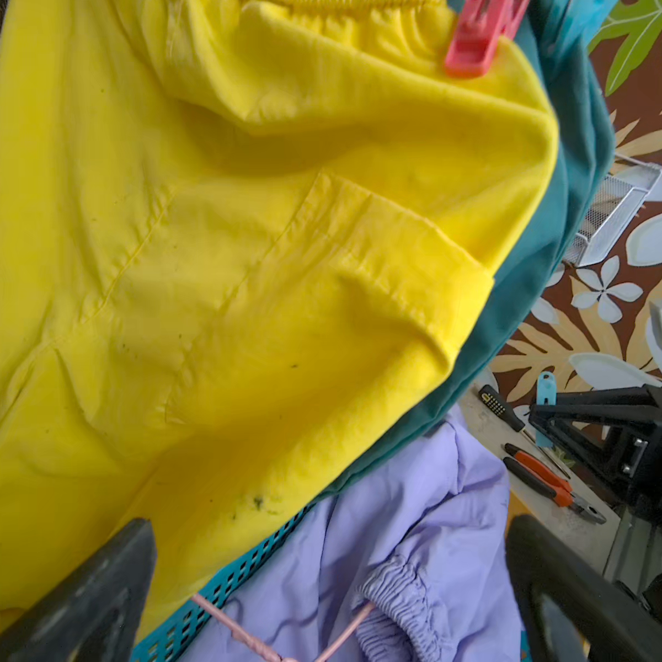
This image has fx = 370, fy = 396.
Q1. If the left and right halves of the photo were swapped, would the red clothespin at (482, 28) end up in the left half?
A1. yes

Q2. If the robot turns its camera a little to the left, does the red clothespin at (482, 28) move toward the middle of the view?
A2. no

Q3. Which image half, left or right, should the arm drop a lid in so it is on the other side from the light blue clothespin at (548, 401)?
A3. left

